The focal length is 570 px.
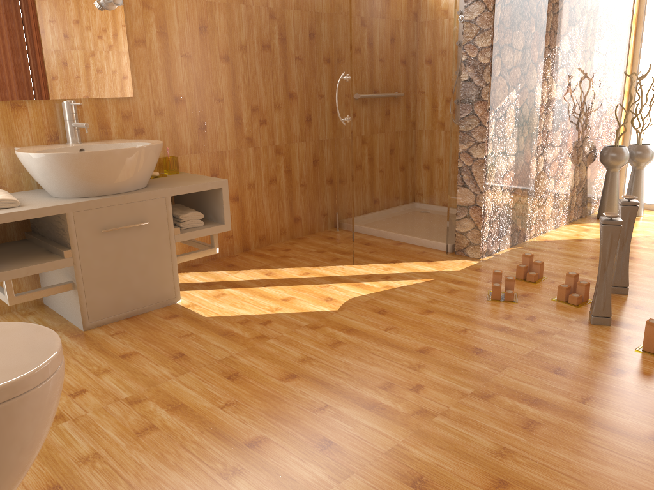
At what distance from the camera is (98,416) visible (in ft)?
6.00

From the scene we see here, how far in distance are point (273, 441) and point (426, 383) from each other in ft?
1.98

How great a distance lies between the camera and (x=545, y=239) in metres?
3.76

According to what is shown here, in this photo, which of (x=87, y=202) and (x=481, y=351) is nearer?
(x=481, y=351)

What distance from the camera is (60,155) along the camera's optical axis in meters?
2.32

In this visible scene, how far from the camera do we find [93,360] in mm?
2215

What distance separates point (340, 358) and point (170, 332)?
78 centimetres

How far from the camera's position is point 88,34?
2.75m

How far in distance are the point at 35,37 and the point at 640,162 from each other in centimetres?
402

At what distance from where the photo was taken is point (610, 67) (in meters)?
4.14

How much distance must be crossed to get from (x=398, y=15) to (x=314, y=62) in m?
0.95

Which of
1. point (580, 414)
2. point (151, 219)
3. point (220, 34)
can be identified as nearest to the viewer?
point (580, 414)

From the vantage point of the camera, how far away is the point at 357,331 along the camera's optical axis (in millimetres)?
2421

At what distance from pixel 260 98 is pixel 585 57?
2.20 metres

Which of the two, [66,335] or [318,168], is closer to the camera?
[66,335]

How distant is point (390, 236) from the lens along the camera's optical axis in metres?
3.86

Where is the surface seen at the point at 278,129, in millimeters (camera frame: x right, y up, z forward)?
(-317, 748, 3673)

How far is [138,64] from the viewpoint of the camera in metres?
2.96

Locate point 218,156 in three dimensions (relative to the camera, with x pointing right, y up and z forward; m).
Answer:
(-0.65, 0.53, 3.39)

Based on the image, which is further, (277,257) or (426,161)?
(426,161)

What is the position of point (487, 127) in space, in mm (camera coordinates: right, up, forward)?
(884, 649, 3118)

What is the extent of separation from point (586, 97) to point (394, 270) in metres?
1.98

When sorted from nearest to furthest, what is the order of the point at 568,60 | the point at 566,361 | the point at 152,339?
the point at 566,361 → the point at 152,339 → the point at 568,60
